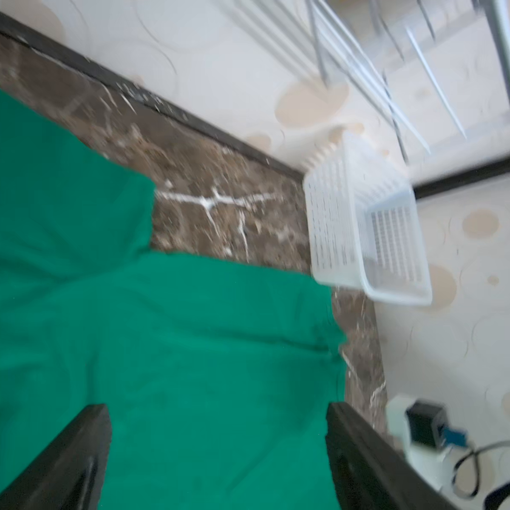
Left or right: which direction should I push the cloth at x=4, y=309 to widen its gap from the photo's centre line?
left

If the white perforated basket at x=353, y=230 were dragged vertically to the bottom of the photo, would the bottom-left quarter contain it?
no

